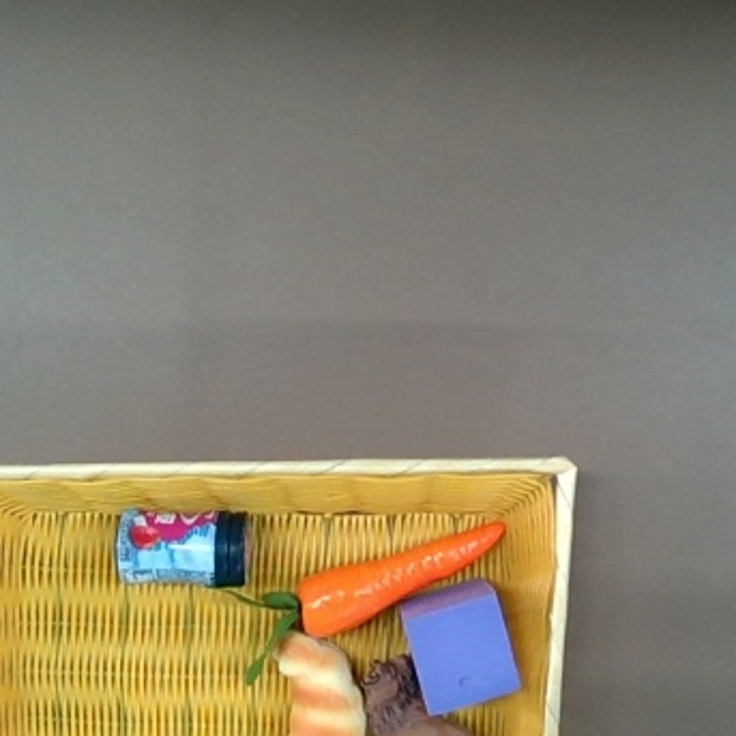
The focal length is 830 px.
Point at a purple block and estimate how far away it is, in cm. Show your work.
Position in the image: (458, 631)
Opposite edges: (444, 588), (475, 701)
Apparent span = sqrt((475 - 444)^2 + (701 - 588)^2) = 117 px
Physical span ≈ 7.2 cm
Depth = focal length * physical span / apparent span = 830 * 7.2 / 117 = 51.1 cm
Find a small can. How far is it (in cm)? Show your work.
Position in the image: (162, 546)
Opposite edges: (116, 545), (247, 551)
Apparent span = sqrt((247 - 116)^2 + (551 - 545)^2) = 131 px
Physical span ≈ 8.0 cm
Depth = focal length * physical span / apparent span = 830 * 8.0 / 131 = 50.7 cm
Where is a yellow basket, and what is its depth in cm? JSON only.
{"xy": [71, 672], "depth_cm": 56.3}
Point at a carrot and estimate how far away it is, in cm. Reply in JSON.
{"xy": [344, 597], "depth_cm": 52.4}
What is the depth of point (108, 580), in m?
0.556
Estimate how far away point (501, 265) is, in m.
0.540
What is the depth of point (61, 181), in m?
0.533
